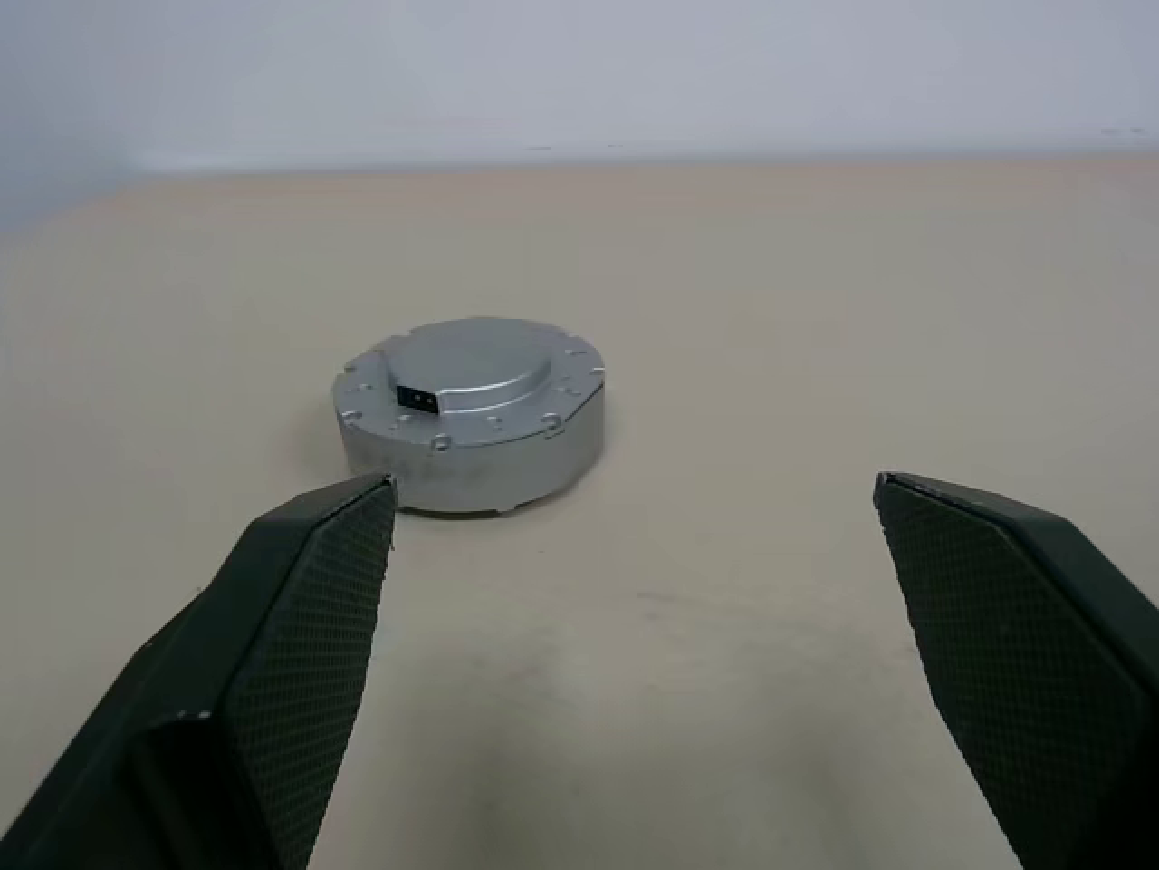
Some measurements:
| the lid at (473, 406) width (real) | 3.3 inches |
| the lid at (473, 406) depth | 8.5 inches |
